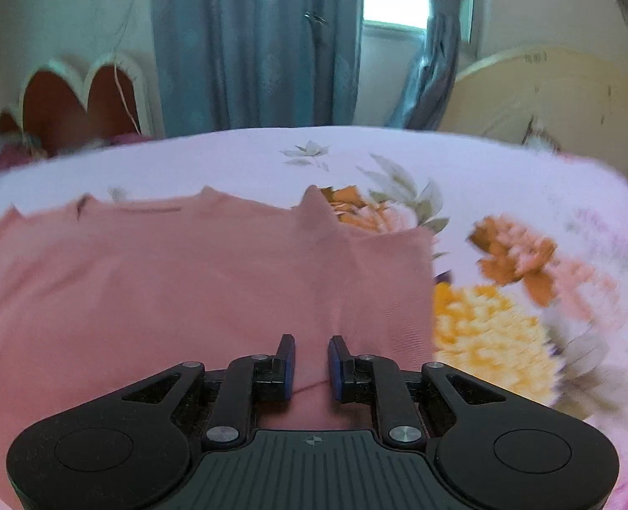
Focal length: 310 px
> the depth at the spot at pixel (487, 61)? In inches, please. Answer in JSON.
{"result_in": 37.0}
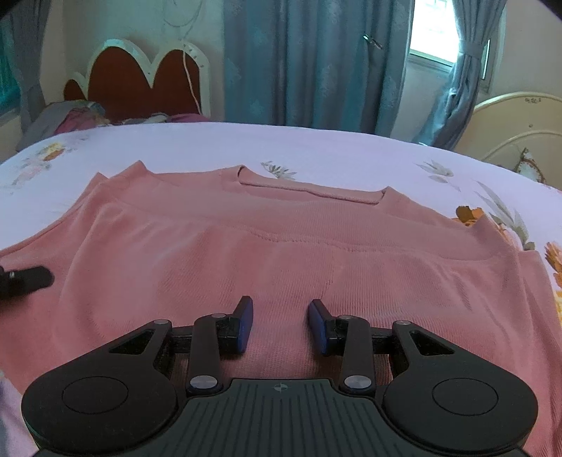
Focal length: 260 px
> the depth at the spot at pixel (108, 223)? In inches, please. Answer in JSON.
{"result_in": 6.8}
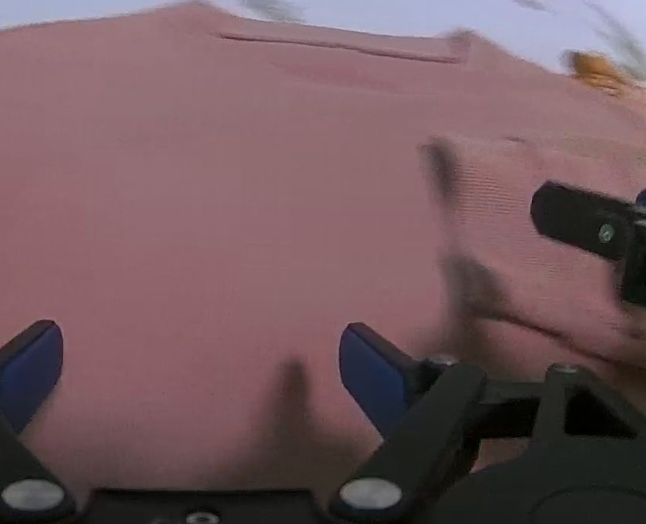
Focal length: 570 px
> the depth at the spot at pixel (540, 326)? In inches, please. Answer in JSON.
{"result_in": 9.2}
